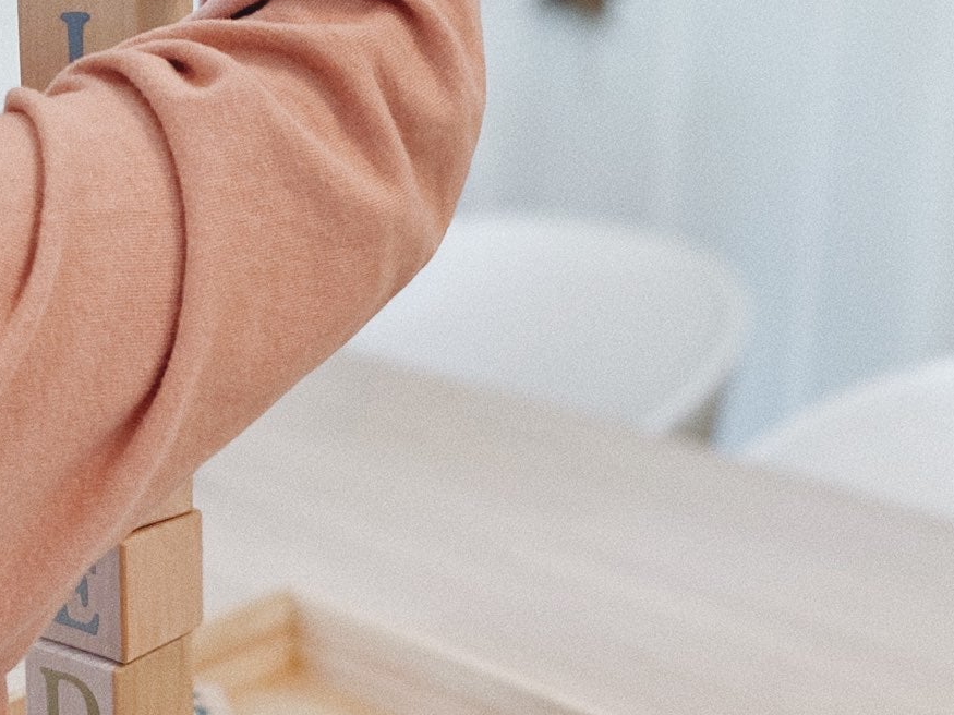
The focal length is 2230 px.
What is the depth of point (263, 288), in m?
0.501
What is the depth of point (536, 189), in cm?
308.5
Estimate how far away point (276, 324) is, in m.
0.507
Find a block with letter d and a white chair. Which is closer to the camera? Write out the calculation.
Block with letter d: at (108, 710), depth ≈ 66.8 cm
White chair: at (572, 318), depth ≈ 220.0 cm
Depths: 66.8 < 220.0
Closer: block with letter d
